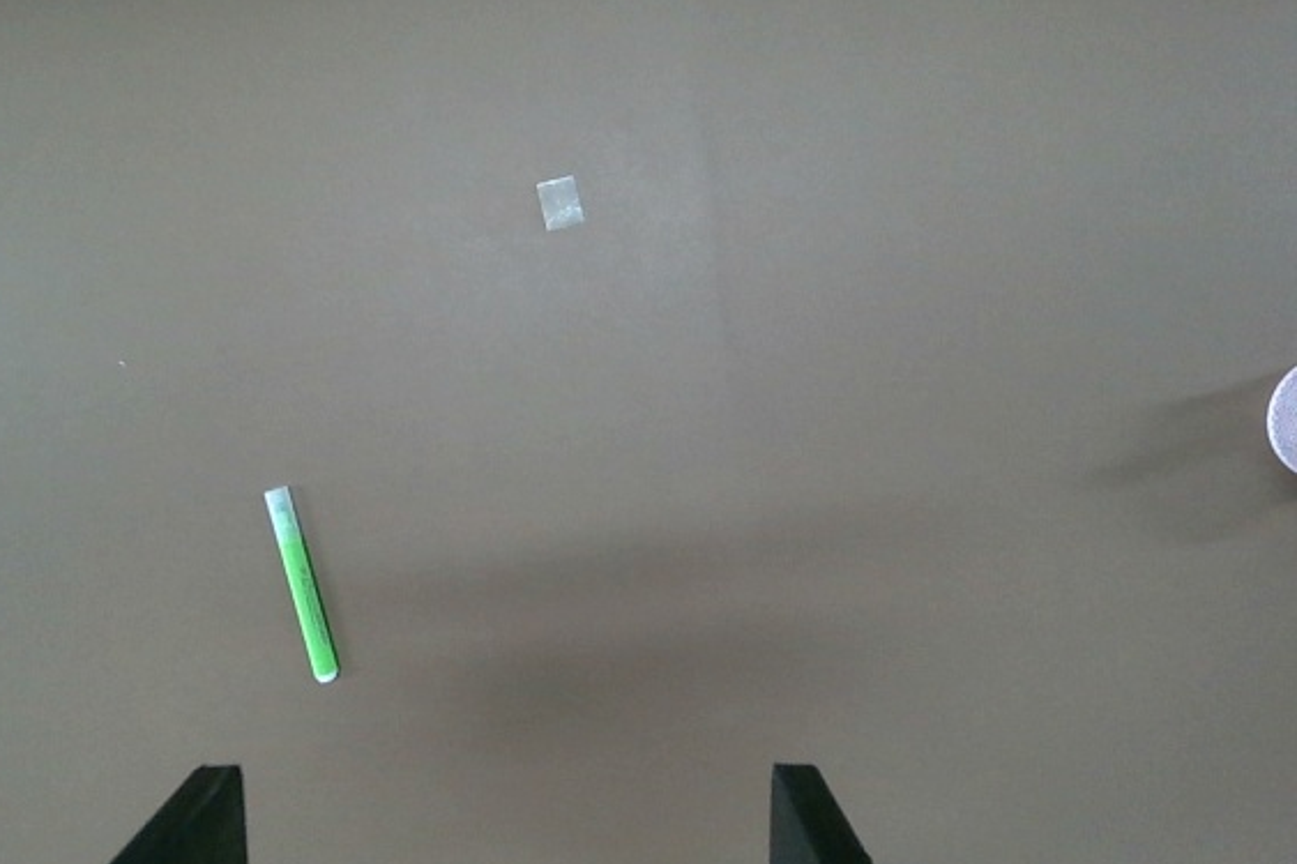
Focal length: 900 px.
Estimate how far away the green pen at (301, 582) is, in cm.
59.4
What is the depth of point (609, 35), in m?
0.55
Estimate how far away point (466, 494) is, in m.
0.58
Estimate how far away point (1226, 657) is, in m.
0.56
